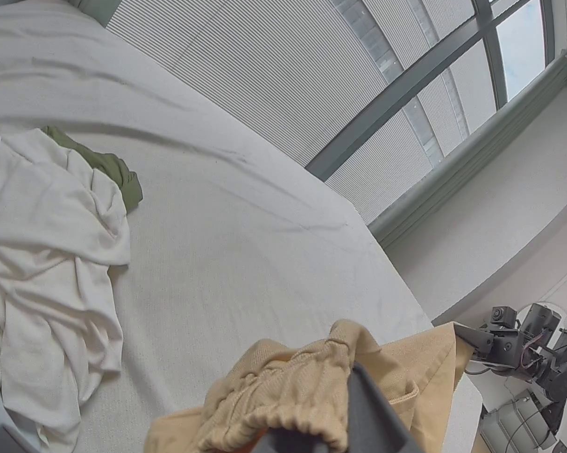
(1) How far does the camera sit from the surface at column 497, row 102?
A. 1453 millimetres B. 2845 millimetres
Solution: A.
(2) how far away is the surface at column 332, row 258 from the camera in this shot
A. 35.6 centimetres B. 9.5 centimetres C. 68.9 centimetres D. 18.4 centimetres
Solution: C.
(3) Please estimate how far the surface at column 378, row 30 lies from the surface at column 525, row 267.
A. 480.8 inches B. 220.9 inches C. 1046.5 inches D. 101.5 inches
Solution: D.
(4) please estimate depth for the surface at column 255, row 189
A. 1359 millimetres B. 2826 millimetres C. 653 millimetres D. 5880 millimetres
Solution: C.
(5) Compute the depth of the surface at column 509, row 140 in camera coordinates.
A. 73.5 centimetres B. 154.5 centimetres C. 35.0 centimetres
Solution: B.
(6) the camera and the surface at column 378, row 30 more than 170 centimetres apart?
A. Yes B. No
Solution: B.
